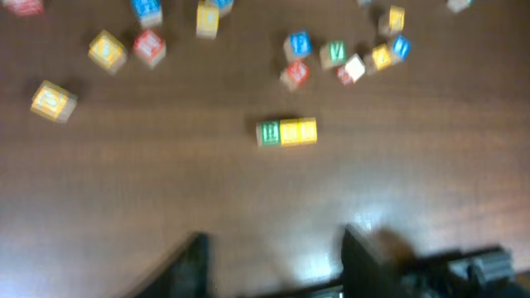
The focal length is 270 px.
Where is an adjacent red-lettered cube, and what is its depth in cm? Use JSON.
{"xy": [150, 44], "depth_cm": 36.1}
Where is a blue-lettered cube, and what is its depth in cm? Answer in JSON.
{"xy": [296, 45], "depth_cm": 42.1}
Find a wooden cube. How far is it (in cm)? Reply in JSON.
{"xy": [54, 103], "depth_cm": 33.0}
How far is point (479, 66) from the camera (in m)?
0.572
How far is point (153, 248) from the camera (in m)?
0.391
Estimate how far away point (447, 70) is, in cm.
54.7
